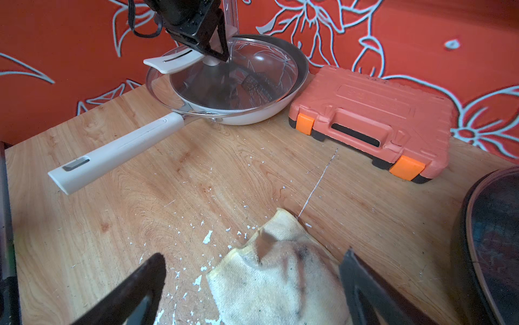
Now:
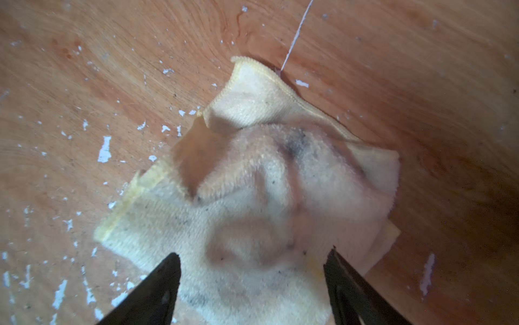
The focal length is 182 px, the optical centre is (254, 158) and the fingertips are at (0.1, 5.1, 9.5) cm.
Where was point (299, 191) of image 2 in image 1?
[303, 279]
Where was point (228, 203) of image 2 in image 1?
[266, 278]
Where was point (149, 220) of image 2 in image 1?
[231, 275]
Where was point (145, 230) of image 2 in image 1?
[228, 279]
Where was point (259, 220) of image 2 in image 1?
[281, 292]
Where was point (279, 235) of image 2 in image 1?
[292, 304]
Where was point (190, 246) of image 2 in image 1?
[243, 299]
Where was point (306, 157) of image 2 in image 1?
[307, 261]
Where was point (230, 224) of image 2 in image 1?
[266, 291]
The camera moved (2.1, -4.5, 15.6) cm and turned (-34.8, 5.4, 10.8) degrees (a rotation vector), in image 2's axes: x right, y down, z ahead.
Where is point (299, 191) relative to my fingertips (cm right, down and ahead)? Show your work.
In image 1: (303, 279)
Lens distortion: small, but non-square pixels can throw off triangulation
Depth ≈ 11.3 cm
Right of the camera = (x − centre x) × depth ÷ focal length = (299 − 254) × 11.3 ÷ 182 = 2.8 cm
Down from the camera = (y − centre y) × depth ÷ focal length = (191 − 158) × 11.3 ÷ 182 = 2.0 cm
From the fingertips = (right, down, depth) − fingertips = (2.8, 2.0, 11.3) − (0.1, 5.1, 9.5) = (2.7, -3.1, 1.8) cm
Would the fingertips close on that exact spot? no
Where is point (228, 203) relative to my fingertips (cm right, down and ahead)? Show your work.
In image 1: (266, 278)
Lens distortion: small, but non-square pixels can throw off triangulation
Depth ≈ 11.8 cm
Right of the camera ≈ -1.7 cm
Down from the camera ≈ 2.7 cm
From the fingertips = (right, down, depth) − fingertips = (-1.7, 2.7, 11.8) − (0.1, 5.1, 9.5) = (-1.8, -2.4, 2.3) cm
Would the fingertips close on that exact spot? no
